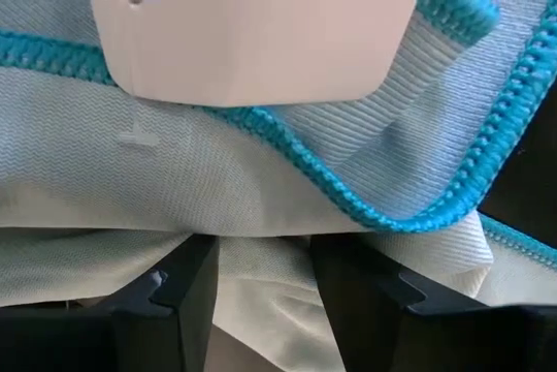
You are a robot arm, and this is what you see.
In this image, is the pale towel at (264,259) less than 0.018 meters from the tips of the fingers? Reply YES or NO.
YES
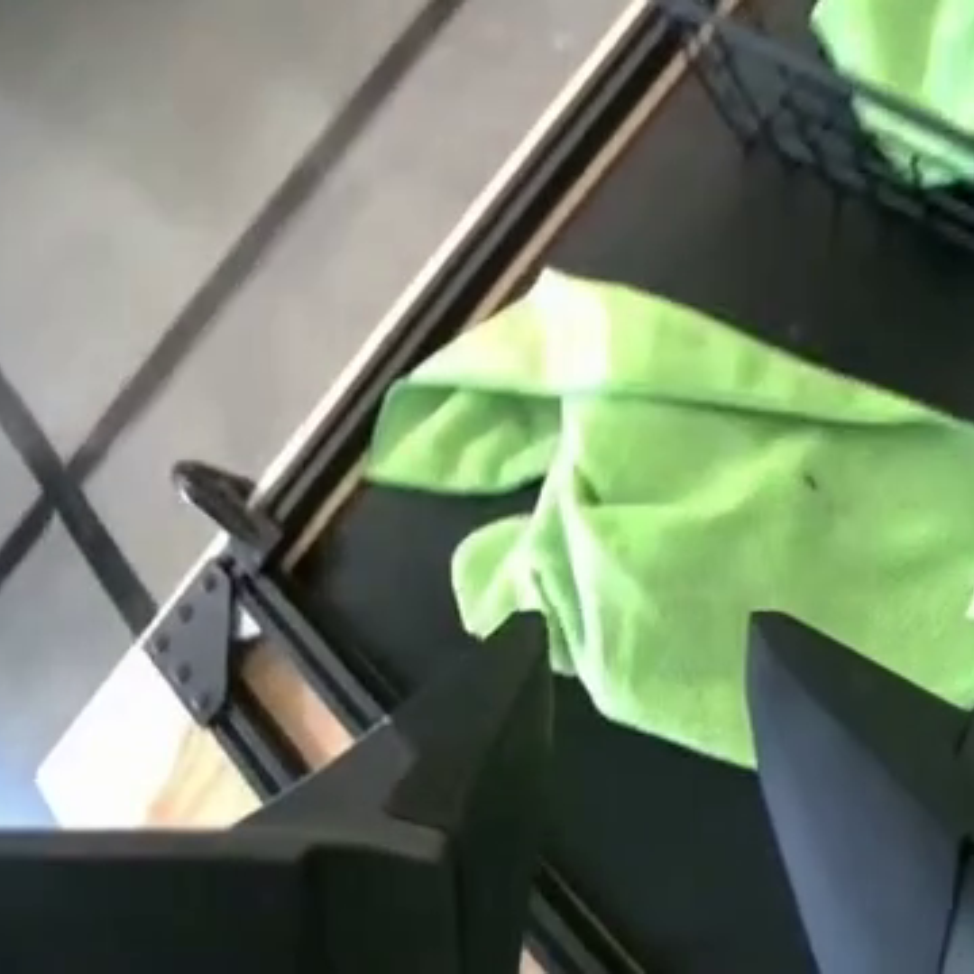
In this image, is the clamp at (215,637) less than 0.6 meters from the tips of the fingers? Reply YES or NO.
YES
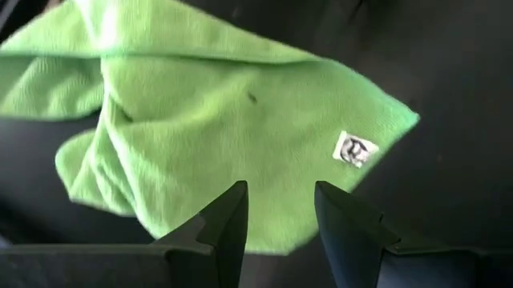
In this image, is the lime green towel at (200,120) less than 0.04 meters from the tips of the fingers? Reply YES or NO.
NO
